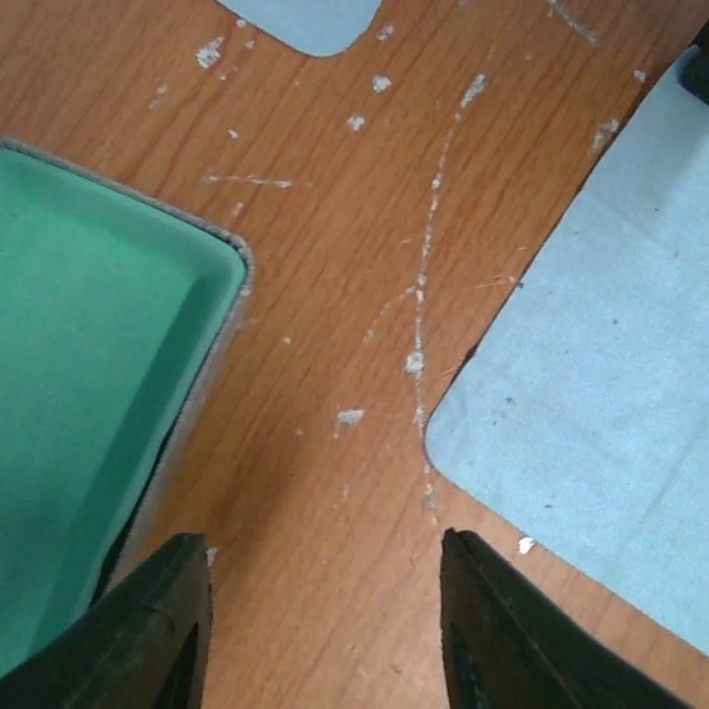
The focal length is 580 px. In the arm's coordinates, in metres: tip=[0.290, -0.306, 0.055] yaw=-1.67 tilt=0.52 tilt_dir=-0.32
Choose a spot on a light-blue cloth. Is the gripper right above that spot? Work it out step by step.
Light-blue cloth: pixel (618, 417)
Where the gripper would land: (300, 512)
Error right in the picture: about 0.083 m
Error up in the picture: about 0.022 m
Picture right, in the arm's axes = (cos(yaw), sin(yaw)) = (cos(-1.67), sin(-1.67)) = (-0.099, -0.995)
Picture up, in the arm's axes = (-sin(yaw), cos(yaw)) = (0.995, -0.099)
Move = error right * picture right + error up * picture up = 0.083 * (-0.099, -0.995) + 0.022 * (0.995, -0.099) = (0.014, -0.085) m
Goal = tip + move = (0.290, -0.306) + (0.014, -0.085) = (0.304, -0.391) m
Length of the move = sqrt(0.014^2 + (-0.085)^2) = 0.086 m
Lined up (within 0.02 m)? 0.086 >= 0.02, so no
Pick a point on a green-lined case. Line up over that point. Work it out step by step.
Green-lined case: pixel (43, 313)
Where the gripper would land: (300, 512)
Error right in the picture: about -0.061 m
Error up in the picture: about 0.047 m
Picture right, in the arm's axes = (cos(yaw), sin(yaw)) = (cos(-1.67), sin(-1.67)) = (-0.099, -0.995)
Picture up, in the arm's axes = (-sin(yaw), cos(yaw)) = (0.995, -0.099)
Move = error right * picture right + error up * picture up = -0.061 * (-0.099, -0.995) + 0.047 * (0.995, -0.099) = (0.053, 0.056) m
Goal = tip + move = (0.290, -0.306) + (0.053, 0.056) = (0.343, -0.250) m
Length of the move = sqrt(0.053^2 + 0.056^2) = 0.077 m
Lined up before the move (within 0.02 m)? 0.077 >= 0.02, so no
